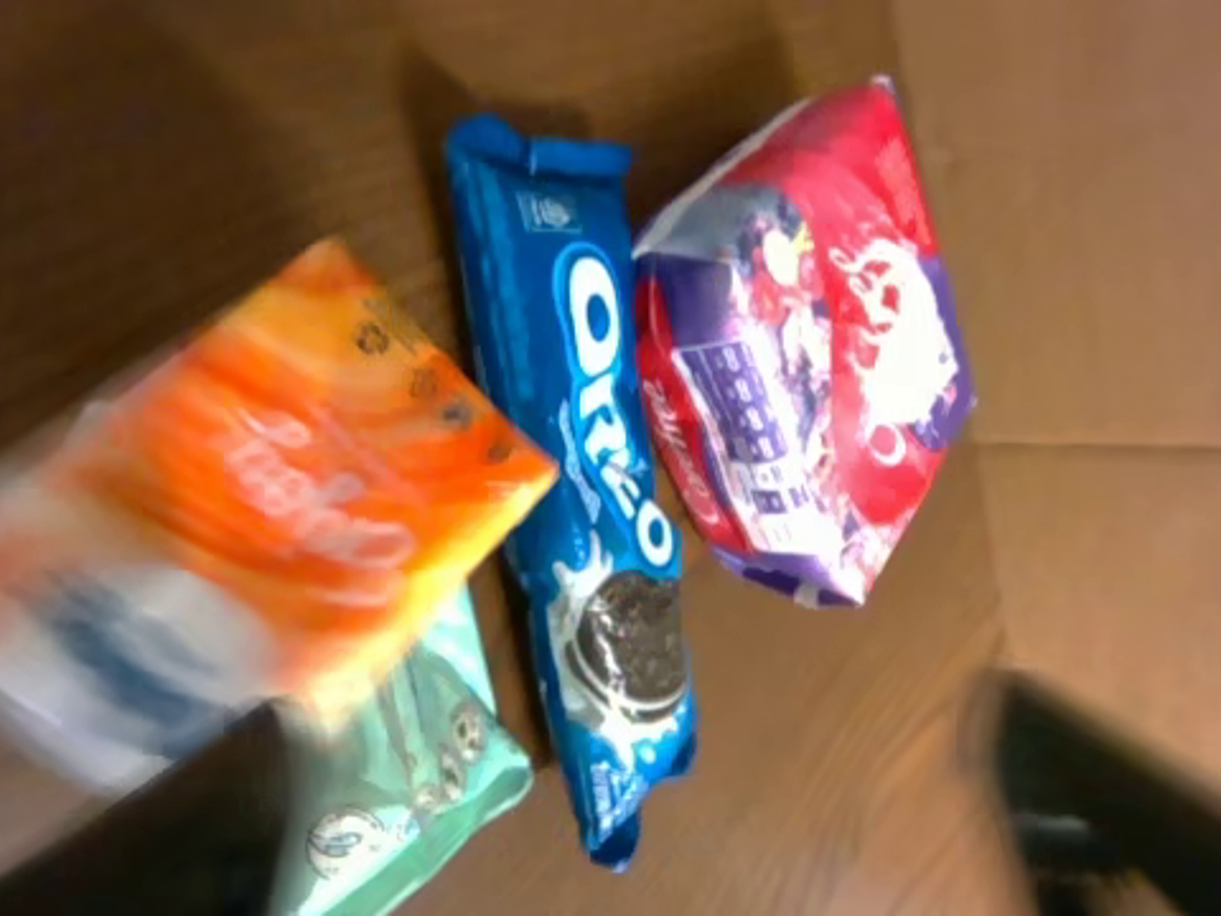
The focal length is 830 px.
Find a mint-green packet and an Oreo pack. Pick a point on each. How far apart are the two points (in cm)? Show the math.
Mint-green packet: pixel (418, 774), depth ≈ 17.6 cm
Oreo pack: pixel (593, 548), depth ≈ 20.3 cm
Offset in the image plane ≈ 5.8 cm
Depth offset = 20.3 − 17.6 = 2.7 cm
Distance = √(offset in the image plane² + depth offset²) = √(5.8² + 2.7²) = 6.4 cm
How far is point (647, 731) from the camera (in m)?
0.218
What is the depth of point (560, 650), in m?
0.209
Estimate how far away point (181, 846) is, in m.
0.067
